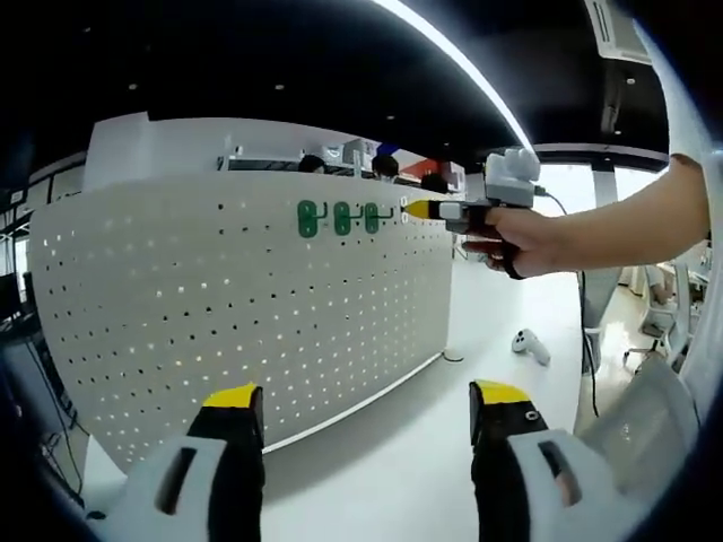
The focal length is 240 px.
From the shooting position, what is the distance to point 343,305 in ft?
1.077

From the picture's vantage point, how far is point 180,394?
0.185 metres

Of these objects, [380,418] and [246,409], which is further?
[380,418]

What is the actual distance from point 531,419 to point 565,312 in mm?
943

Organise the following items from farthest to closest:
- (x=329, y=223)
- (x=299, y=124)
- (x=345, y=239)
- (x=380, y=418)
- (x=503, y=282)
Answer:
(x=299, y=124), (x=503, y=282), (x=380, y=418), (x=345, y=239), (x=329, y=223)

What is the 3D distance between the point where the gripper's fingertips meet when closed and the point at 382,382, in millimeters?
322

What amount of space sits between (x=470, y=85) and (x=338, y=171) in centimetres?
216.6

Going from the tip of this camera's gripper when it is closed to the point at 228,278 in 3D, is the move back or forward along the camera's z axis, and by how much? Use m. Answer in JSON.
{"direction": "forward", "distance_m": 0.097}

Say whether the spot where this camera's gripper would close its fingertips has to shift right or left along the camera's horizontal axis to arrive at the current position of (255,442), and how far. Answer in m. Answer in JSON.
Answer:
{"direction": "left", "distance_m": 0.038}

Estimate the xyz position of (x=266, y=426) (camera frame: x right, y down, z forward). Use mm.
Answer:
(-137, 207, 262)

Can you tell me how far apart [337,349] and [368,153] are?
314.7 centimetres

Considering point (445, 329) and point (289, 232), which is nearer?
point (289, 232)

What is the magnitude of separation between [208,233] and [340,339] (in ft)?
0.734

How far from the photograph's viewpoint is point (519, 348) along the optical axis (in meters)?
0.485

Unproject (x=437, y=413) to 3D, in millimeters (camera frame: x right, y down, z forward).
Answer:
(124, 234, 345)

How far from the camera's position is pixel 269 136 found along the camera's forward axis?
2407mm

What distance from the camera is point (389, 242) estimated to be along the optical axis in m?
0.371

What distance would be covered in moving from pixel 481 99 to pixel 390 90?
1357 millimetres

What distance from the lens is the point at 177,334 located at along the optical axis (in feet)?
0.612

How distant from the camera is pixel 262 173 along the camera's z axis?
0.749 ft

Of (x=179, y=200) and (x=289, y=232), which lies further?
(x=289, y=232)

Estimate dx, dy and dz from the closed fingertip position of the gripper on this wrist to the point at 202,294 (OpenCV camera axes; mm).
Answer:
(-164, -32, 79)

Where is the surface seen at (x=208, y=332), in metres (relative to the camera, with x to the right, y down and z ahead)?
(-0.167, 0.060, 0.210)

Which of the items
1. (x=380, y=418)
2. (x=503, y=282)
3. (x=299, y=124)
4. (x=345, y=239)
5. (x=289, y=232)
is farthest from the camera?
(x=299, y=124)

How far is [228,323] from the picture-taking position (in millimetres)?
226

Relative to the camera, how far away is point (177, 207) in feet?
0.570

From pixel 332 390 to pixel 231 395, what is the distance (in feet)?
0.904
